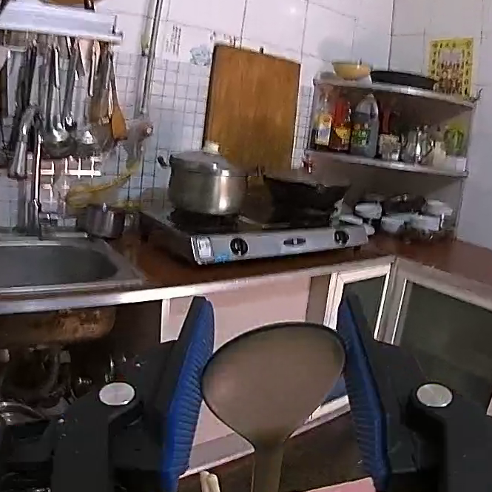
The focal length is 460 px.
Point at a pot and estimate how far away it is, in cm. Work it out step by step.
Location: (206, 185)
Edges: (167, 193), (244, 171)
Size in pixels = √((244 - 167)² + (193 - 171)²) = 80 px
Actual size ≈ 23.8 cm
Distance = focal length × actual size / size in pixels = 460 × 23.8 / 80 = 136.8 cm
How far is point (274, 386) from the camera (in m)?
0.101
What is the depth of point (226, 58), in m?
1.683
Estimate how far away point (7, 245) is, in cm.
112.8
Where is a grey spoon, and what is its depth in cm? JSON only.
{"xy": [271, 375], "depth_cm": 10.3}
